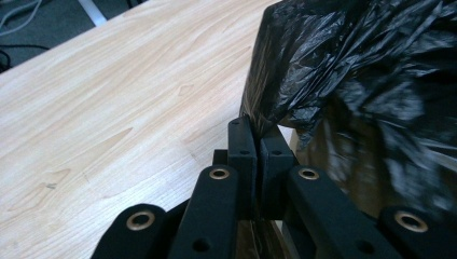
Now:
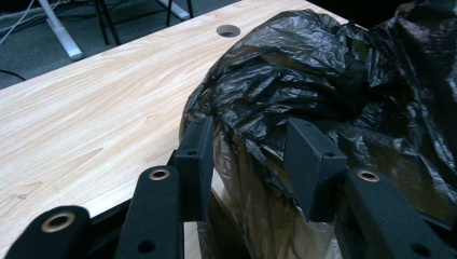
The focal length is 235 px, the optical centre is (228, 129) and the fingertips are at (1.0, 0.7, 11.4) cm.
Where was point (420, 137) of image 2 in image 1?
out of view
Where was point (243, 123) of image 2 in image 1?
[375, 96]
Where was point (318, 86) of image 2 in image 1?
out of view
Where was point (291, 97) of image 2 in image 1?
[440, 47]
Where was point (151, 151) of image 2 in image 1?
[189, 130]
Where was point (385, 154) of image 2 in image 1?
out of view
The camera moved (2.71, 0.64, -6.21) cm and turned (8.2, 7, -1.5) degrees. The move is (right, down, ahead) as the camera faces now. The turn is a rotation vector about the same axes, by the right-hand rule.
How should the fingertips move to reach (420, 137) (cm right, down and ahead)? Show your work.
Same point in image 1: out of view, so can't triangulate
Estimated depth ≈ 15.4 cm
Right of the camera ≈ 12.8 cm
Down from the camera ≈ 0.5 cm
Offset = (right, down, depth) - fingertips = (12.8, 0.5, 15.4) - (1.0, 0.7, 11.4) = (11.8, -0.2, 4.0) cm
Between the fingers? no
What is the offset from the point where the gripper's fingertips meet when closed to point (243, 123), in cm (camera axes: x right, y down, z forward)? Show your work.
Same point in image 1: (375, 96)
Lens distortion: small
Without the rotation = (375, 96) rotated by (-8.2, -7, 1.5) degrees = (337, 134)
Parallax in x = 337 - 243 = 94 px
Pixels from centre = 337 - 228 = 109 px
Depth = (focal length × move right - pixels from centre × move ahead) / parallax = (235 × 2.71 - 109 × (-6.21)) / 94 = (636.85 - (-676.89)) / 94 = 1313.74 / 94 = 14.0 cm
Right of the camera = (x - centre x) × depth / focal length = (243 - 228) × 14.0 / 235 = 0.9 cm
Down from the camera = (y - centre y) × depth / focal length = (123 - 129) × 14.0 / 235 = -0.4 cm
Offset = (right, down, depth) - fingertips = (0.9, -0.4, 14.0) - (1.0, 0.7, 11.4) = (-0.1, -1.1, 2.6) cm
Between the fingers? no
